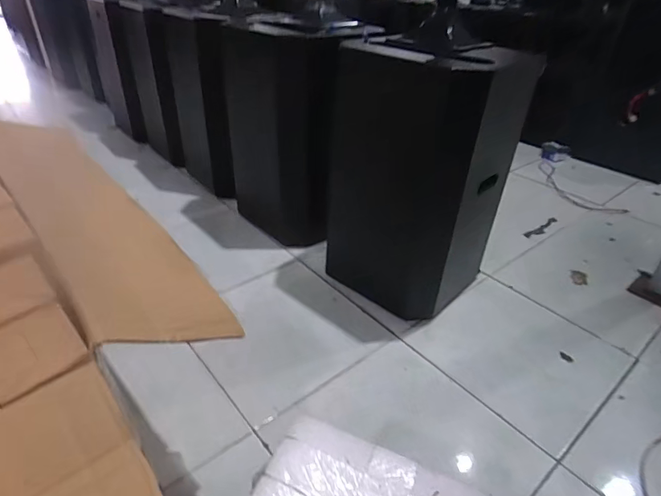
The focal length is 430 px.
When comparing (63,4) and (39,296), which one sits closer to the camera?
(39,296)

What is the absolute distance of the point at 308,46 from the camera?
1005mm

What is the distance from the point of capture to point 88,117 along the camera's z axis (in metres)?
2.13

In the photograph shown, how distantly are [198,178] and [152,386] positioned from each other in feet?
3.14

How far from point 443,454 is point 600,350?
48.0 centimetres

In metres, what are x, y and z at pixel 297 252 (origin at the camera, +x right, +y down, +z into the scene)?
(-0.094, 0.014, 1.224)

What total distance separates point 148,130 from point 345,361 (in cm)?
141.6

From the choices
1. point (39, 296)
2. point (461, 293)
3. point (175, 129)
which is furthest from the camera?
point (175, 129)

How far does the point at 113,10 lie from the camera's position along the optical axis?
1.63 metres

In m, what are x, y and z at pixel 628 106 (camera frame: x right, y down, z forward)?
(1.276, -0.603, 1.819)

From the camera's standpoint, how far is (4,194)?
22.59 inches

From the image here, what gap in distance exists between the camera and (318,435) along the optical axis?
45.2 centimetres

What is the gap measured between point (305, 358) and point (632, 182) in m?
1.65

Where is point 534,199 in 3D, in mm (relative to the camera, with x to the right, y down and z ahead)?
(704, -166, 1470)

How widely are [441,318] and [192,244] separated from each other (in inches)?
29.58

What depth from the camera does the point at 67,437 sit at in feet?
1.19

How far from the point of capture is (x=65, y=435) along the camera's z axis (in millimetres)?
364

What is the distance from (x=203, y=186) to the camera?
5.227ft

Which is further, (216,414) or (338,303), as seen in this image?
(338,303)

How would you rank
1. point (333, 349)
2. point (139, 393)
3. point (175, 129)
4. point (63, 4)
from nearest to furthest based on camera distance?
point (139, 393)
point (333, 349)
point (175, 129)
point (63, 4)

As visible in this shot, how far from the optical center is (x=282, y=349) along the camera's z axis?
93.7 centimetres

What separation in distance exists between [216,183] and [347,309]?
0.69 metres

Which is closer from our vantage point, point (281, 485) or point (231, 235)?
point (281, 485)
